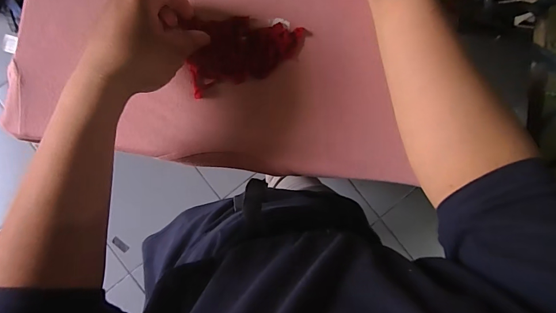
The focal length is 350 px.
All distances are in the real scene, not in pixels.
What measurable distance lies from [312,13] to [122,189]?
4.322ft

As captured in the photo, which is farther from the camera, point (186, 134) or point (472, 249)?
point (186, 134)

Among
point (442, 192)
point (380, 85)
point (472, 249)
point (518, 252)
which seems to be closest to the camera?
point (518, 252)

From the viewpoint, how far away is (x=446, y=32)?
268 millimetres

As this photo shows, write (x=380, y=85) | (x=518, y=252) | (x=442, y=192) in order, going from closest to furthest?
(x=518, y=252) → (x=442, y=192) → (x=380, y=85)

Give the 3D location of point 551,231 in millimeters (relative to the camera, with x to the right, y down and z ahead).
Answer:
(165, 45, 217)

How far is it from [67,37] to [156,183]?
1245mm

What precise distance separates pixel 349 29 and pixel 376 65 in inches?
1.60

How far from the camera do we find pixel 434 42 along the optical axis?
0.27m

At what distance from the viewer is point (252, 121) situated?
1.006 feet

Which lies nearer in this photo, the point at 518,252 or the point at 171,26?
the point at 518,252

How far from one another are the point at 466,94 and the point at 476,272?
126mm

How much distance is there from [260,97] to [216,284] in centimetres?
16.0

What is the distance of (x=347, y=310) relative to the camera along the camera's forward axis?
8.06 inches

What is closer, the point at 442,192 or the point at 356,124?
the point at 442,192

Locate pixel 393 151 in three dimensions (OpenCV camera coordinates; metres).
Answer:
(0.100, -0.004, 0.306)

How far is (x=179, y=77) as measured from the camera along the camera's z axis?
305mm

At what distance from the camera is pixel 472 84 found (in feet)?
0.86

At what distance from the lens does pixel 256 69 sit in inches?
12.04

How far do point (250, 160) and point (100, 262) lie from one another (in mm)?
145

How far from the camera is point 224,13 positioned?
310 mm

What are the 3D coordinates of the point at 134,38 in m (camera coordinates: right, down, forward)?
(-0.099, -0.082, 0.231)

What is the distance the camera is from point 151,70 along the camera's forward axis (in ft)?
0.81
